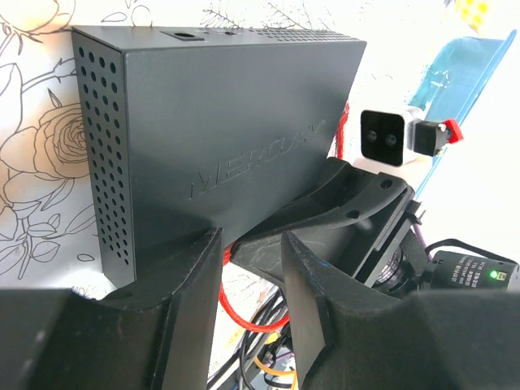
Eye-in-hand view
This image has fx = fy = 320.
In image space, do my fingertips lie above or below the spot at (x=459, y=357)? In the frame, the fingertips are above the spot at (x=459, y=357).
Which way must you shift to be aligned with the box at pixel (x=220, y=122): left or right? From what I can see, left.
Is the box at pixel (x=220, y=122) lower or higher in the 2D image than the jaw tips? The box at pixel (x=220, y=122) is higher in the 2D image.
